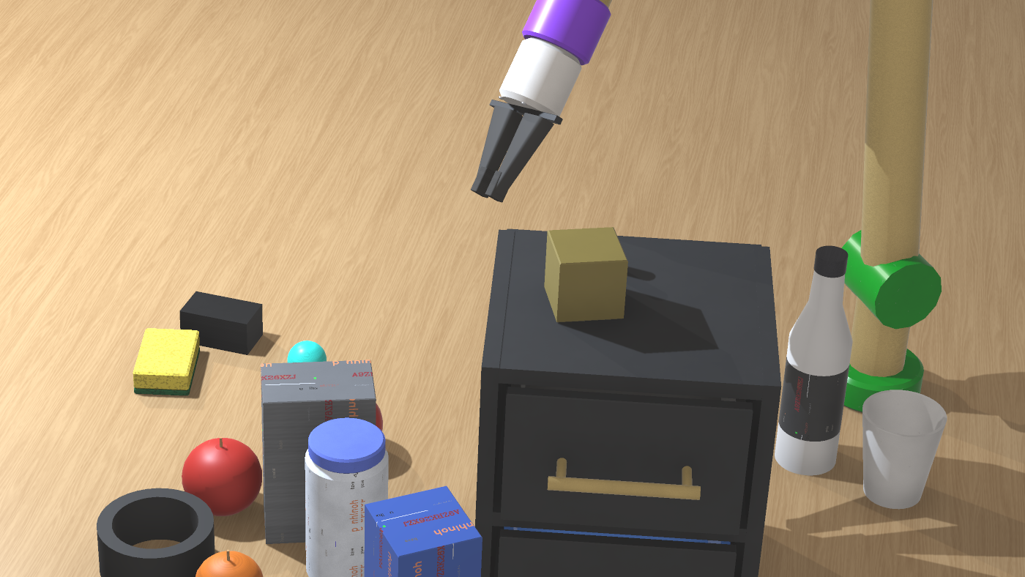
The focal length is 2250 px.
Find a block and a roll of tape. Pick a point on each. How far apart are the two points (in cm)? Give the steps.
Block: pixel (586, 274), depth ~ 181.4 cm
Roll of tape: pixel (152, 523), depth ~ 203.6 cm
Difference in the image plane ~ 44.6 cm
Depth difference = 203.6 - 181.4 = 22.2 cm
Straight-line distance = sqrt(difference in the image plane**2 + depth difference**2) = sqrt(44.6**2 + 22.2**2) = 49.8 cm
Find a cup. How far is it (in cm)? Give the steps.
Location: (899, 446)
Opposite edges: (904, 390), (904, 508)
Size in pixels = 508 - 390 = 118 px
Real size ~ 11.2 cm
Depth = focal length * real size / size in pixels = 2250 * 11.2 / 118 = 213.6 cm
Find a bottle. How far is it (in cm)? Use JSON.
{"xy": [816, 373], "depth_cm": 211.3}
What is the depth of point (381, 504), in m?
1.78
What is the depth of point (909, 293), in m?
2.20
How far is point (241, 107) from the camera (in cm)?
280.0
